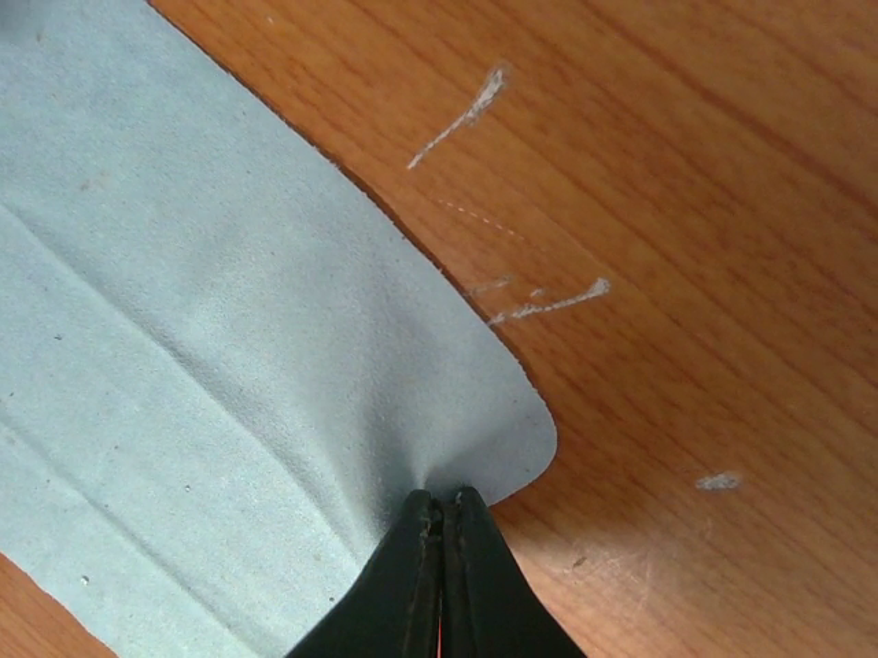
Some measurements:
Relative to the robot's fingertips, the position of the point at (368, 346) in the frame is higher.
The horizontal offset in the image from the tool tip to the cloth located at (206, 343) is 0.05 m left.
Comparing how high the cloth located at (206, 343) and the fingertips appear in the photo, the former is higher.
